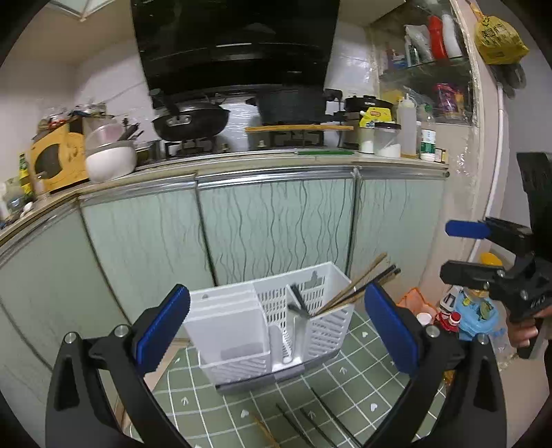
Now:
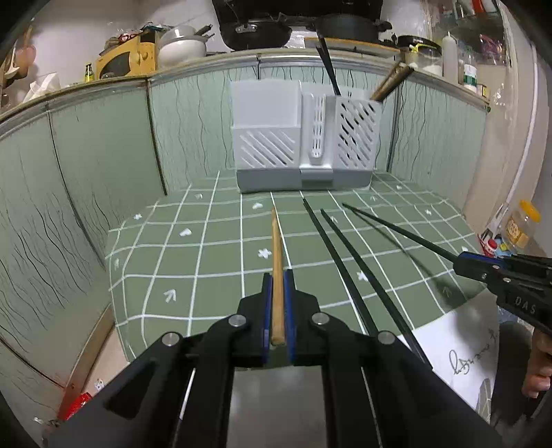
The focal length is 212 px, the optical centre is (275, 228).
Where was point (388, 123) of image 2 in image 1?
[344, 230]
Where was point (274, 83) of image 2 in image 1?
[235, 315]
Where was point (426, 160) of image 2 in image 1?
[384, 252]
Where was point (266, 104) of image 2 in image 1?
[229, 336]
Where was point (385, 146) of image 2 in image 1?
[342, 253]
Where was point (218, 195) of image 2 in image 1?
[200, 397]
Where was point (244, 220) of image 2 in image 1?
[239, 432]
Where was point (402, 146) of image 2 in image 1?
[360, 249]
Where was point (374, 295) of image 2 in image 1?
out of view
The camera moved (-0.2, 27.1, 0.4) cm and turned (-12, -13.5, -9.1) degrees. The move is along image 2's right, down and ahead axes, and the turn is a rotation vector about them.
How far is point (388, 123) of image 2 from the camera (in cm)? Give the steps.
In image 1: (344, 230)
Lens distortion: too large to triangulate
Estimated depth ≈ 56.5 cm
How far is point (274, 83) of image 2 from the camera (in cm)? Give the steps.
In image 1: (235, 315)
Lens distortion: too large to triangulate
Estimated depth ≈ 26.6 cm
